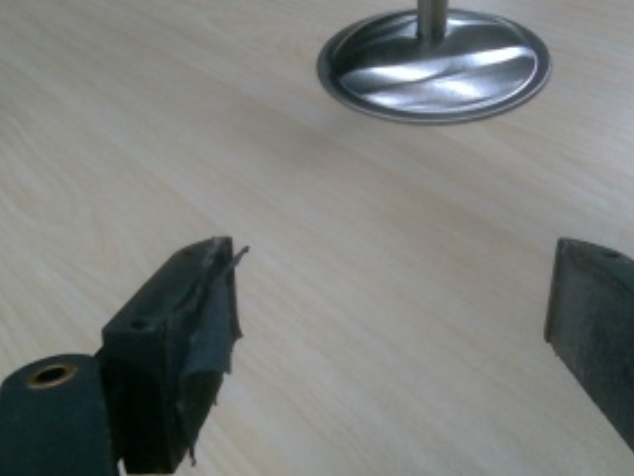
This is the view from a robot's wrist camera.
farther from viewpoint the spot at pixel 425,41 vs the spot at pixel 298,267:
The spot at pixel 425,41
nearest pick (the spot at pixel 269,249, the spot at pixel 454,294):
The spot at pixel 454,294
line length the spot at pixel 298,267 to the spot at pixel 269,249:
0.019 m
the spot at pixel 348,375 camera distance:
0.182 m
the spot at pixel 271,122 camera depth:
0.294 m
